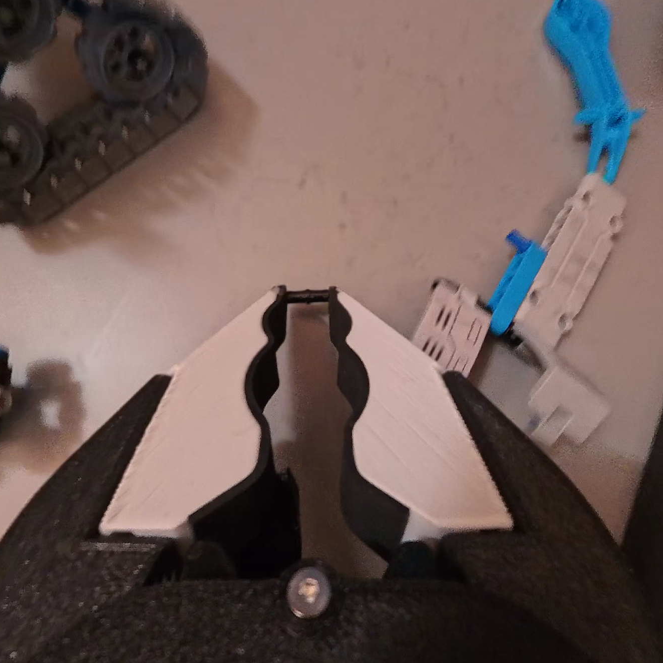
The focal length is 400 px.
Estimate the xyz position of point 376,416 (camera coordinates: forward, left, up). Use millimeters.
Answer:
(83, -9, -17)

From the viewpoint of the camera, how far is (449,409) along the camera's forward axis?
8.6cm

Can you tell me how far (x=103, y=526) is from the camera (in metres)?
0.062

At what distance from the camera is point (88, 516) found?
6.3 centimetres

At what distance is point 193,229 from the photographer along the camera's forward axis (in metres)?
0.169

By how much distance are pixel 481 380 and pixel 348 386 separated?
0.252 feet

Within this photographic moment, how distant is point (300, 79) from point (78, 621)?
0.206 metres

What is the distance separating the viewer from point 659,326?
0.563ft

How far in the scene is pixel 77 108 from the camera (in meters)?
0.167

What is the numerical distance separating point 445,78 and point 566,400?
15.4 centimetres

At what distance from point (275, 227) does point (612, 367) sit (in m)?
0.149

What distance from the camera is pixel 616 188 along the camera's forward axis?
184mm

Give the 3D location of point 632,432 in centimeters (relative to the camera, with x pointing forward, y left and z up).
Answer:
(16.2, -11.6, -3.9)

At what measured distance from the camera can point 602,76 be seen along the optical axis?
18.0 cm
